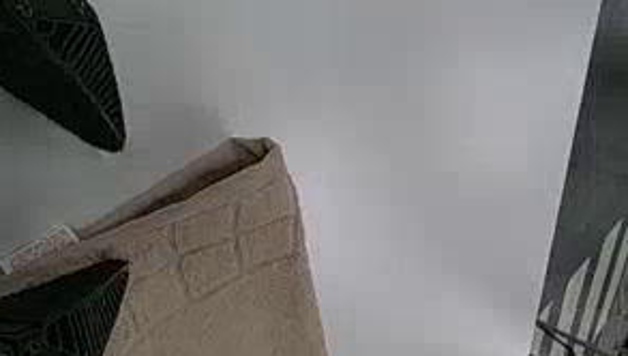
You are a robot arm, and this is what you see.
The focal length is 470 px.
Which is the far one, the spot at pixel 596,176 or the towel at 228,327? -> the spot at pixel 596,176
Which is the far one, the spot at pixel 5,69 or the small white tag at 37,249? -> the small white tag at 37,249
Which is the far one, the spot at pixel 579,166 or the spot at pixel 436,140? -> the spot at pixel 579,166
